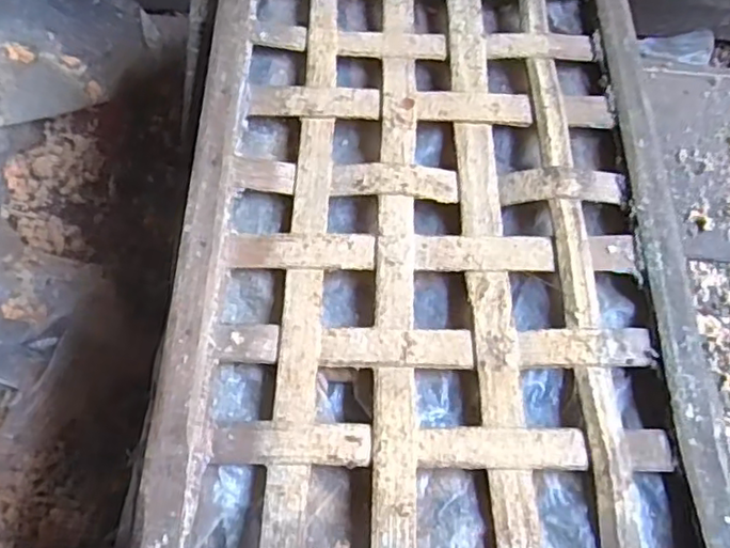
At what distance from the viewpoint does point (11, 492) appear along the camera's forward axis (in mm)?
551

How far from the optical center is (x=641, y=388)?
0.43 metres

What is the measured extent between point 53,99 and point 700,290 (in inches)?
26.71

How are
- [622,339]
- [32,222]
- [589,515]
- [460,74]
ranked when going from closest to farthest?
1. [589,515]
2. [622,339]
3. [460,74]
4. [32,222]

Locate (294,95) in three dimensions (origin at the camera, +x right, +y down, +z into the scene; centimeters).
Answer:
(-5.4, -13.5, 51.8)

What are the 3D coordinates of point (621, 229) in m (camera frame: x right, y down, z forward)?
(0.181, -0.031, 0.479)

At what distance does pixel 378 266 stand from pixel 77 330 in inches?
12.00

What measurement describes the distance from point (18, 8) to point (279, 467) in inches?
24.11

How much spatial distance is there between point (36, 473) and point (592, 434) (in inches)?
17.57

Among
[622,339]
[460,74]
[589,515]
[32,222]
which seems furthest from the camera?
[32,222]

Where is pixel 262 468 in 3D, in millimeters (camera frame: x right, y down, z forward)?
(-59, 112, 386)

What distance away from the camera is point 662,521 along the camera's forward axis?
0.39m

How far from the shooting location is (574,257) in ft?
1.51

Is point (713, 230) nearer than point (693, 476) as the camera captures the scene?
No

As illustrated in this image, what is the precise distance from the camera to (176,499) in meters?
0.36

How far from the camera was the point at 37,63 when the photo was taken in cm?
70.8

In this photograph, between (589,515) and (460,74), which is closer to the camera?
(589,515)

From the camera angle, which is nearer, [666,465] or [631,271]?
[666,465]

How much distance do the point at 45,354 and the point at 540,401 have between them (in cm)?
42.2

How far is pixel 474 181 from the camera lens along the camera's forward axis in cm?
49.4

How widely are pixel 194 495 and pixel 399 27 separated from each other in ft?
1.29

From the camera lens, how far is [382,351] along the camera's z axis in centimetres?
42.5

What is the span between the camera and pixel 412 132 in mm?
506
